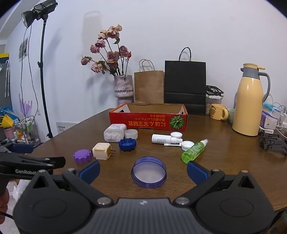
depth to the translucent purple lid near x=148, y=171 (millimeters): 203
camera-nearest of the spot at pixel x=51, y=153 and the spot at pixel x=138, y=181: spot at pixel x=138, y=181
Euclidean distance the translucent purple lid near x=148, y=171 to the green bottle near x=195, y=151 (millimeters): 134
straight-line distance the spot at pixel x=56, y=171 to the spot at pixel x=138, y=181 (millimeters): 225
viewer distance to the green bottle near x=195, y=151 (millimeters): 254
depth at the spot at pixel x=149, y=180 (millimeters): 196
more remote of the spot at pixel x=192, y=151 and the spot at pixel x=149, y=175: spot at pixel x=192, y=151
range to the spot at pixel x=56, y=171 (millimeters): 205
